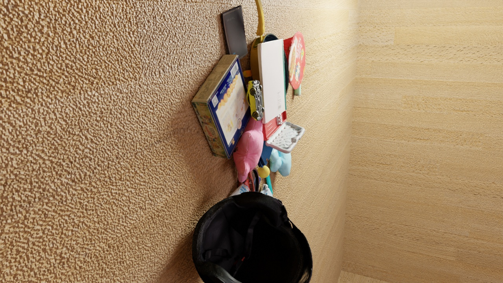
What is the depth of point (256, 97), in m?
0.906
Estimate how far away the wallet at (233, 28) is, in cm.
89.7
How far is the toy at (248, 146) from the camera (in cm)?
96.8
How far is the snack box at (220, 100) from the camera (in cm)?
86.8
